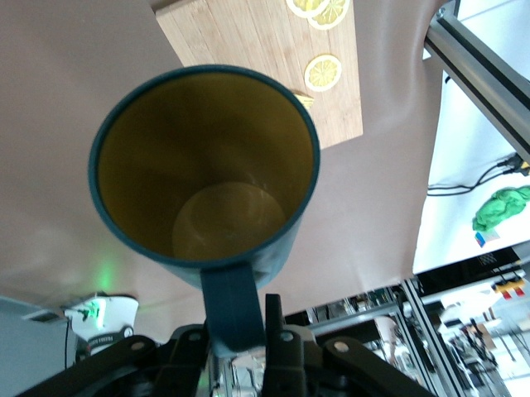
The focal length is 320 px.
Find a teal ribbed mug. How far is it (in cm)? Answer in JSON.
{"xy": [204, 161], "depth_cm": 17.4}
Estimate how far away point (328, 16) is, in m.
0.419
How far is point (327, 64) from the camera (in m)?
0.478
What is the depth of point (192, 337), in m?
0.117
